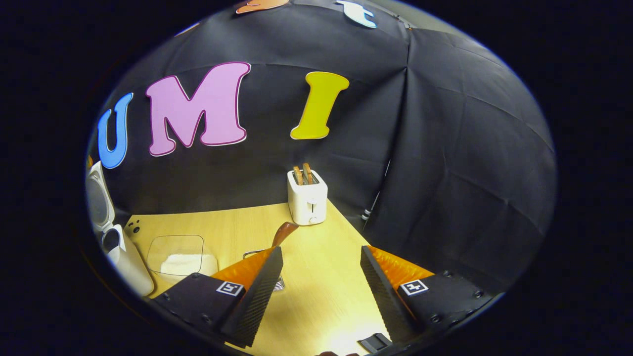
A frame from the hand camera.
Which one's further back, the point at <271, 88> or the point at <401, 173>? the point at <401, 173>
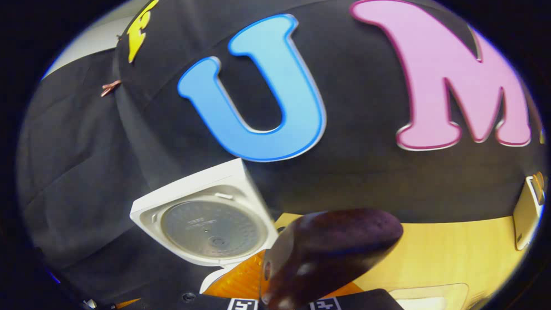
Which one's further back, the point at <222, 97> or the point at <263, 223>? the point at <222, 97>
